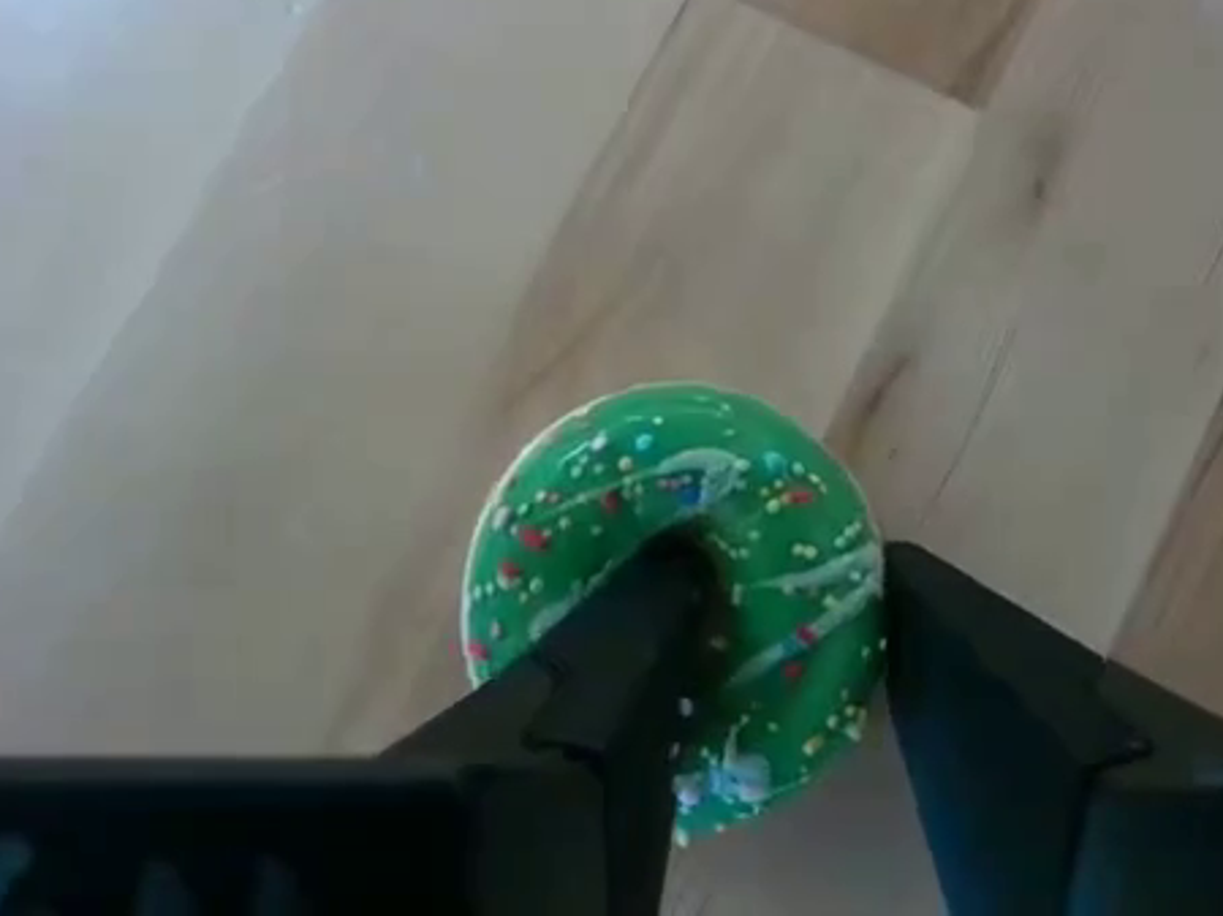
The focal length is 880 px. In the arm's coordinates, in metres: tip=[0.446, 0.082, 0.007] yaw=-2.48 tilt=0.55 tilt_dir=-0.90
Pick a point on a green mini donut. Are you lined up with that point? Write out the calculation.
Green mini donut: pixel (775, 542)
Spot straight below the gripper: (802, 589)
Offset right in the image ≈ -0.005 m
Offset up in the image ≈ 0.004 m
Image right, in the arm's axes = (cos(yaw), sin(yaw)) = (cos(-2.48), sin(-2.48)) = (-0.789, -0.614)
Image up, in the arm's axes = (-sin(yaw), cos(yaw)) = (0.614, -0.789)
Move = offset right × image right + offset up × image up = -0.005 × (-0.789, -0.614) + 0.004 × (0.614, -0.789) = (0.006, 0.000) m
New position = tip + move = (0.446, 0.082) + (0.006, 0.000) = (0.452, 0.082) m
Distance to move = √(0.006² + 0.000²) = 0.006 m
Lined up (within 0.02 m)? 0.006 < 0.02, so yes
